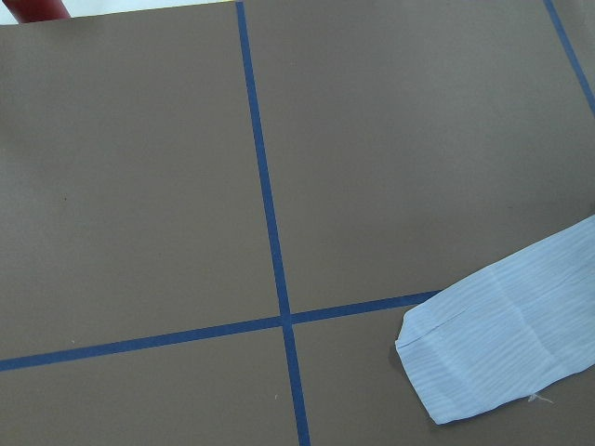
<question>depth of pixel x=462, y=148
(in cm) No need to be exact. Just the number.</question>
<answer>49</answer>
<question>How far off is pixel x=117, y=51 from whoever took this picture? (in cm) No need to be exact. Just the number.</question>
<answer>52</answer>
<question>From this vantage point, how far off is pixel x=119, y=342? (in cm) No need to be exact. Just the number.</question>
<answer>41</answer>
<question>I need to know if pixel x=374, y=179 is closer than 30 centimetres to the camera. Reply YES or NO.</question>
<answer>NO.</answer>
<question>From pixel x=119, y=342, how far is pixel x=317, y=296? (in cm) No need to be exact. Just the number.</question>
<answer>20</answer>
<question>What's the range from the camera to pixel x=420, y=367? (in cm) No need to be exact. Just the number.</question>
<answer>41</answer>
